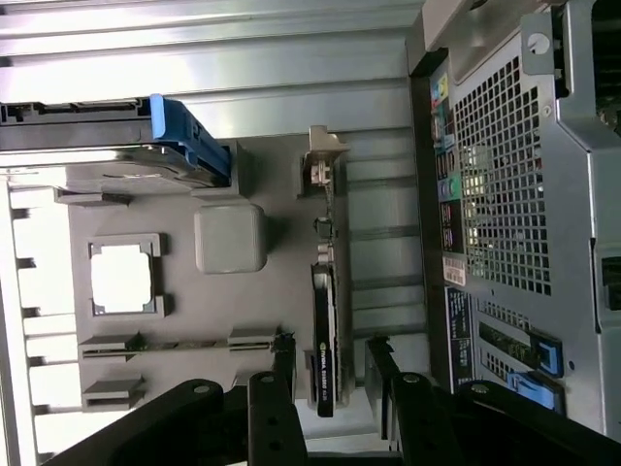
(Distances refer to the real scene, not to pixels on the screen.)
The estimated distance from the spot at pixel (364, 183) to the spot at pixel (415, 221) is 51 millimeters.
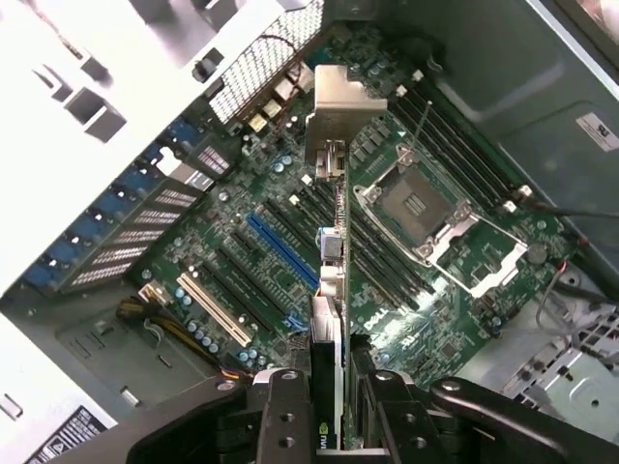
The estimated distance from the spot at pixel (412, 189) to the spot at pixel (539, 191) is 120 millimeters.
